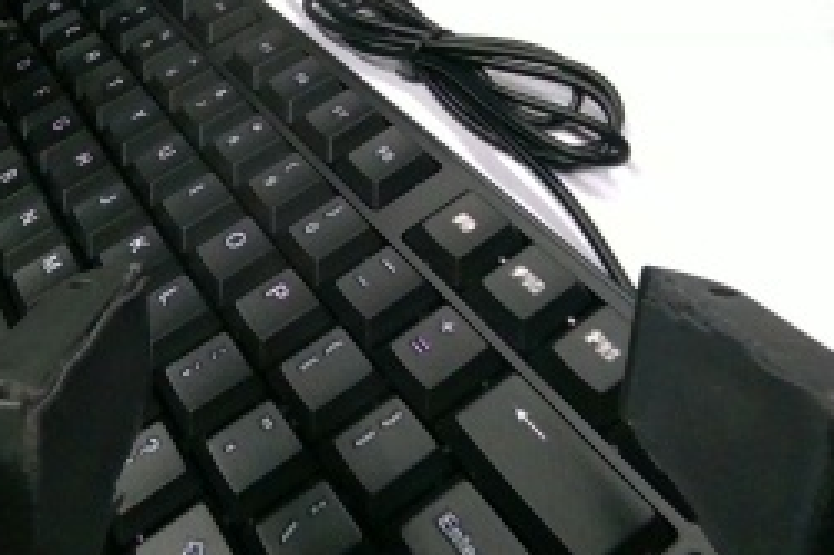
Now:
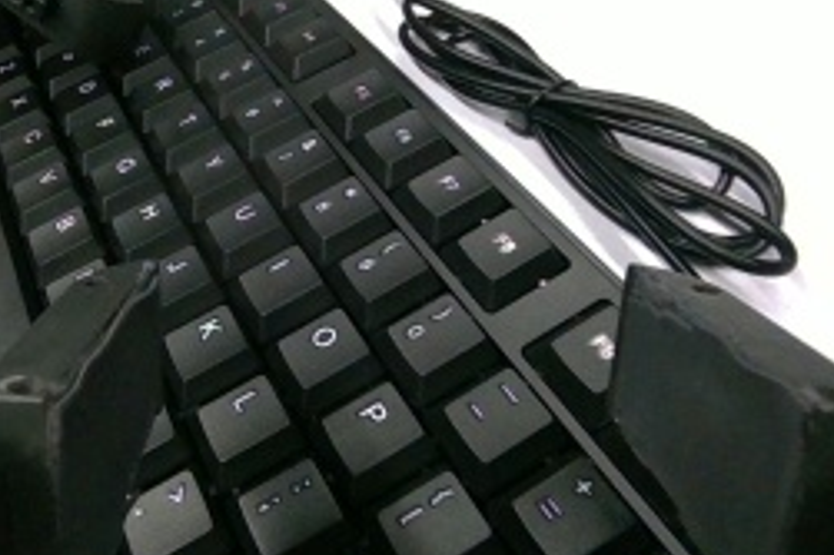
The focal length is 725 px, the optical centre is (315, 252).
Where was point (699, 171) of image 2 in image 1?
[555, 94]
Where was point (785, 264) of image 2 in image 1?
[621, 156]
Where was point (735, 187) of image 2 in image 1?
[585, 104]
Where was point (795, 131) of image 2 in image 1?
[639, 60]
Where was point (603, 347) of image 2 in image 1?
[463, 222]
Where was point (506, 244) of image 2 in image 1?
[387, 153]
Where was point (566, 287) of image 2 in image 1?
[437, 184]
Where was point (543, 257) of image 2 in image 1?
[417, 161]
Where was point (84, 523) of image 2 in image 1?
on the gripper
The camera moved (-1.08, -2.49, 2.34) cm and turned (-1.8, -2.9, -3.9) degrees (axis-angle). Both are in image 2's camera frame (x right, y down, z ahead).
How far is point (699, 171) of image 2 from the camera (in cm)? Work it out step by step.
Same point in image 1: (555, 94)
Lens distortion: small
With the camera's turn undone = (555, 94) rotated by (1.8, 2.9, 3.9) degrees = (610, 85)
Disparity in x = 610 - 699 = -89 px
Pixels from centre = 610 - 315 = 295 px
Depth = (focal length * move right - pixels from centre * move ahead) / disparity = (725 * (-1.08) - 295 * 2.34) / (-89) = (-783 - 690.3) / (-89) = -1473.3 / (-89) = 16.6 cm
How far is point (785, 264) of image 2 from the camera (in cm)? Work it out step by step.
Same point in image 1: (621, 156)
Lens distortion: small
With the camera's turn undone = (621, 156) rotated by (1.8, 2.9, 3.9) degrees = (673, 153)
Disparity in x = 673 - 785 = -112 px
Pixels from centre = 673 - 315 = 358 px
Depth = (focal length * move right - pixels from centre * move ahead) / disparity = (725 * (-1.08) - 358 * 2.34) / (-112) = (-783 - 837.72) / (-112) = -1620.72 / (-112) = 14.5 cm
